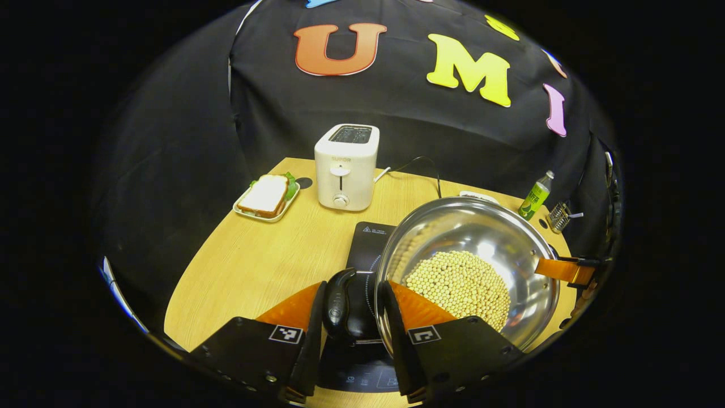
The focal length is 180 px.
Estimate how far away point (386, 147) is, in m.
0.597
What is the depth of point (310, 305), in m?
0.101
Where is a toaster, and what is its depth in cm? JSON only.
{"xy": [346, 149], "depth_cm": 30.0}
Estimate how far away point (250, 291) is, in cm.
21.9
